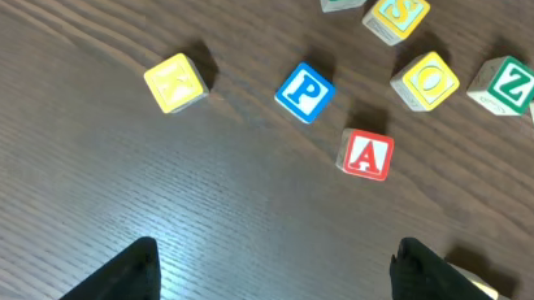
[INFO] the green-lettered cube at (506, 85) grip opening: 38 millimetres.
